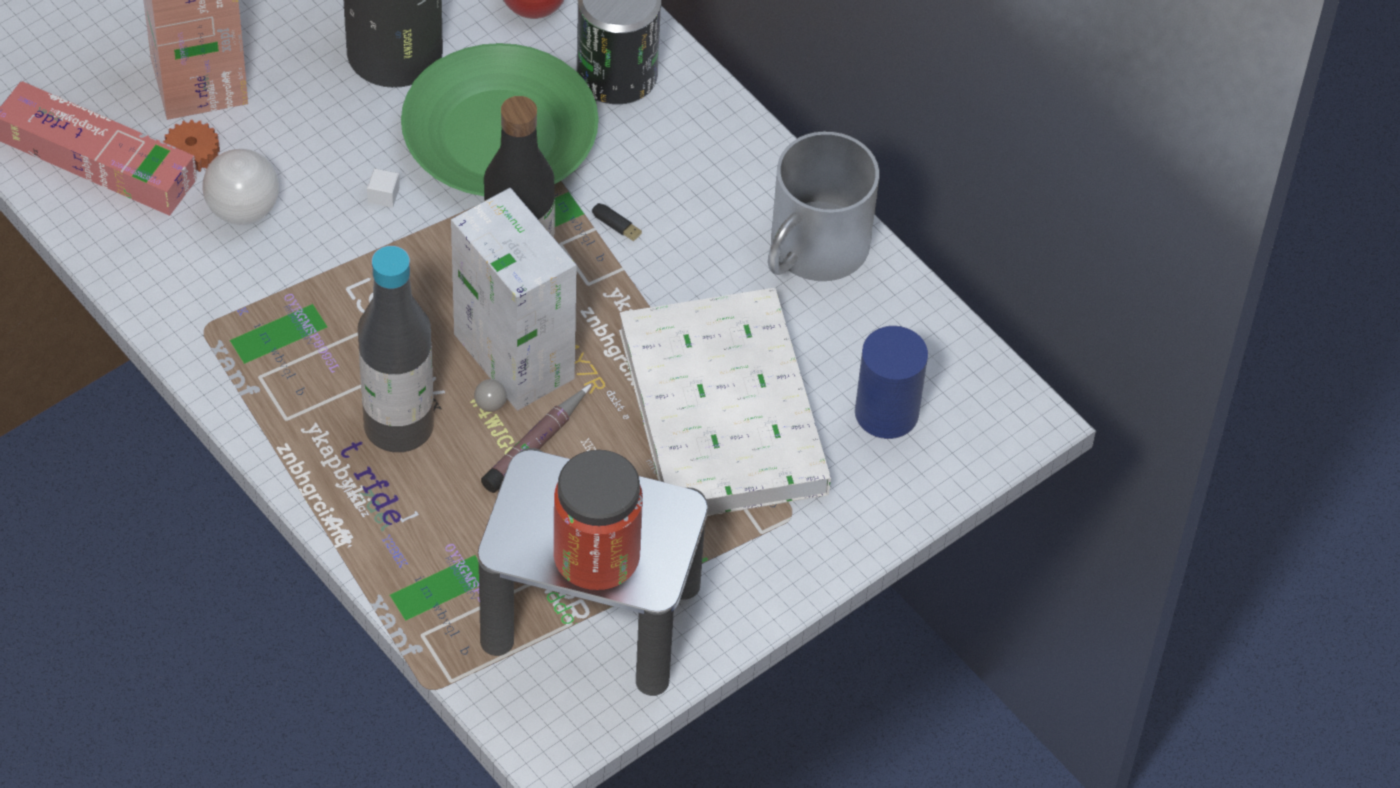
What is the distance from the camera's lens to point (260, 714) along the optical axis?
400.1cm

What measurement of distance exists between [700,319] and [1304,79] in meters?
0.576

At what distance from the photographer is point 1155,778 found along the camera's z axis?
13.114ft

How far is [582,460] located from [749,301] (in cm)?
39.7

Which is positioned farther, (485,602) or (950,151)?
(950,151)

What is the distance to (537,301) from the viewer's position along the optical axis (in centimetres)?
310.2

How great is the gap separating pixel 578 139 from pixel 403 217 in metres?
0.173

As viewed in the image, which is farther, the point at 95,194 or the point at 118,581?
the point at 118,581

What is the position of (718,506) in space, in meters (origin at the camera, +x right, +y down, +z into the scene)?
(0.015, 0.094, 3.155)

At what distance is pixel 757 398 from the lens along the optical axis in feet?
10.489

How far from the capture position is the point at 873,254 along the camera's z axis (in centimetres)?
332.4

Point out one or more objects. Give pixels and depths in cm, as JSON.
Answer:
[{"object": "plug", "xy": [616, 221], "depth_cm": 332.1}, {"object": "book", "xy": [725, 401], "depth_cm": 319.4}]

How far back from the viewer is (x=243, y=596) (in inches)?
160.75

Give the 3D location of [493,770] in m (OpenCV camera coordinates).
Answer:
(-0.166, 0.303, 3.031)

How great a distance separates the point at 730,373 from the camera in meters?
3.211

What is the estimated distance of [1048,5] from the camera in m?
3.228

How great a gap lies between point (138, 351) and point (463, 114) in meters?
0.378

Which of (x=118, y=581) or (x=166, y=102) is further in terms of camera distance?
(x=118, y=581)
